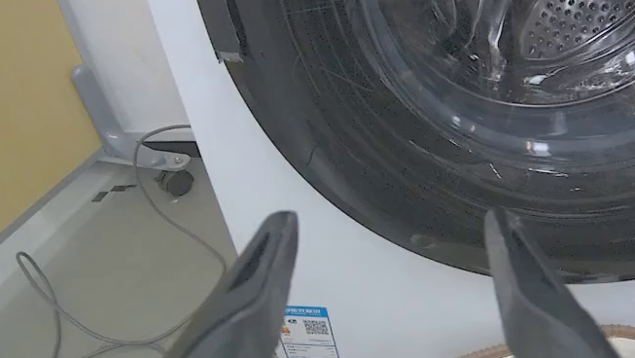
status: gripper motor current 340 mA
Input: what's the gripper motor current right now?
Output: the gripper motor current is 340 mA.
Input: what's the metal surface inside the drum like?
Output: it's shiny metal dotted with lots of small round holes.
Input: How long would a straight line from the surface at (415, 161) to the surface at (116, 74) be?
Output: 86.1 centimeters
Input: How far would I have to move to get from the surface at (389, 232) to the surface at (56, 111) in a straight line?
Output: 81.6 centimeters
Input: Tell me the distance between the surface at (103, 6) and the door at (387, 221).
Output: 81.9 centimeters
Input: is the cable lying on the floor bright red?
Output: no, it's grey
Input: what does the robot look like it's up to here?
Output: it seems to be working at a front-loading washing machine, maybe to load or unload it.
